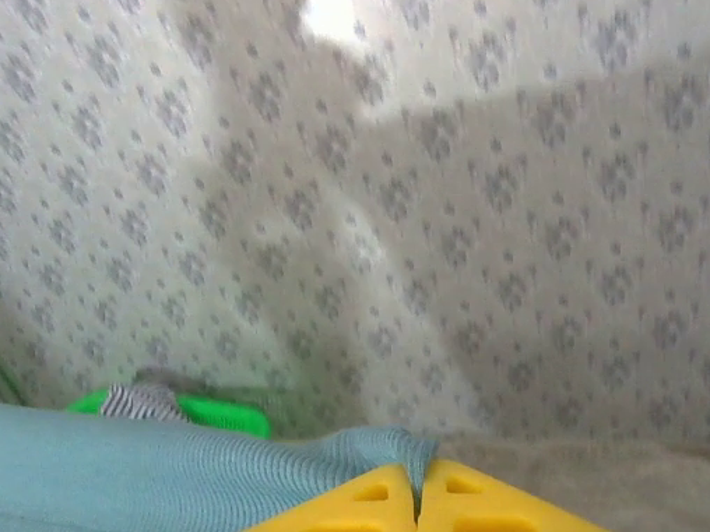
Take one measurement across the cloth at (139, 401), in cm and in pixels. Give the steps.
True size ≈ 10.6 cm
Edges: (105, 400), (177, 403)
Apparent size = sqrt((177 - 105)^2 + (403 - 400)^2) = 72 px
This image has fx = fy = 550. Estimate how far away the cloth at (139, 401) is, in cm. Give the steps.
Distance = focal length * true size / apparent size = 550 * 10.6 / 72 = 81.0 cm
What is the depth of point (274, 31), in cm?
53.8
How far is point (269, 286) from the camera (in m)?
0.704
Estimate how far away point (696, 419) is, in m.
0.688
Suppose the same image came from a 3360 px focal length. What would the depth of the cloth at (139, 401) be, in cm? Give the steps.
Distance = focal length * true size / apparent size = 3360 * 10.6 / 72 = 494.7 cm
